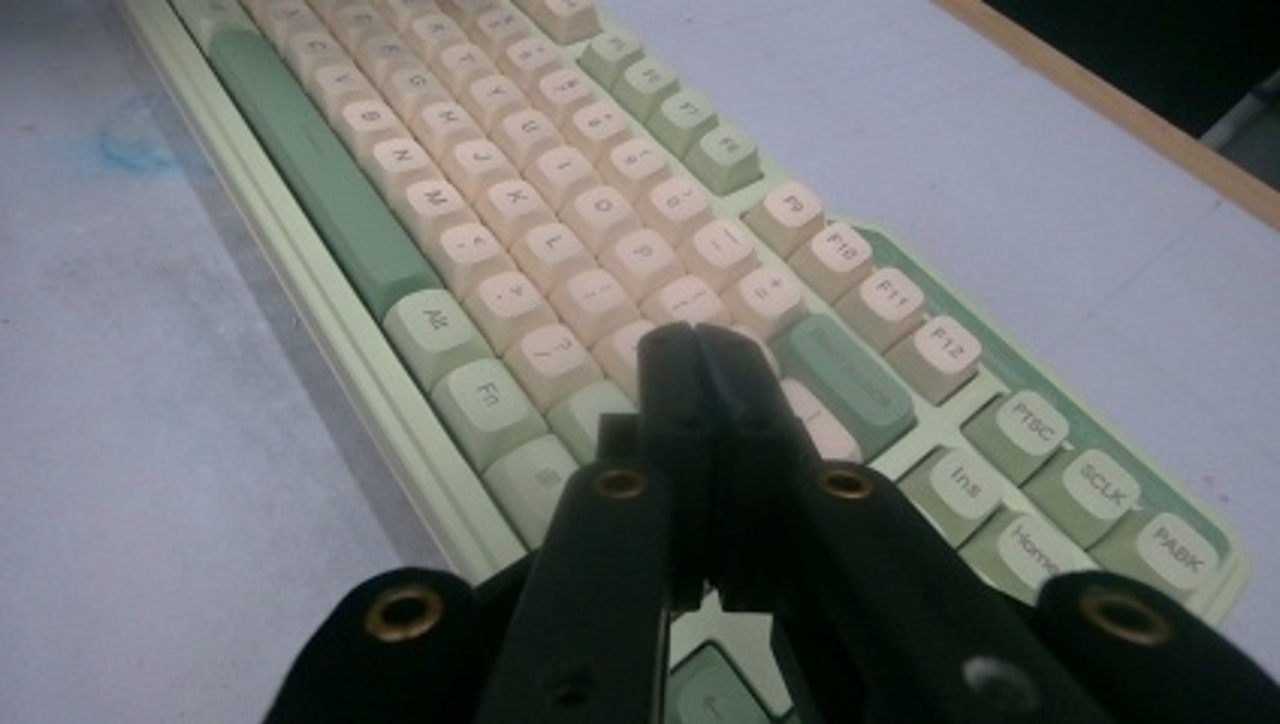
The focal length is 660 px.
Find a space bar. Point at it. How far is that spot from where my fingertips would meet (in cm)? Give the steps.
Where the fingertips would meet: pixel (690, 400), depth ≈ 11.2 cm
Space bar: pixel (375, 251), depth ≈ 16.0 cm
Ahead = object depth − fingertip depth = 16.0 − 11.2 = 4.8 cm
Right of the fingertips ≈ -7.3 cm
Down from the fingertips ≈ -3.3 cm
Total distance = √(ahead² + right² + down²) = √(4.8² + (-7.3)² + (-3.3)²) = 9.3 cm
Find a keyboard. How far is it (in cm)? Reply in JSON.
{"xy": [514, 203], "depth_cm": 17.6}
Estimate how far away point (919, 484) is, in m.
0.147
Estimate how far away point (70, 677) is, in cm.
12.3
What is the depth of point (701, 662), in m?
0.122
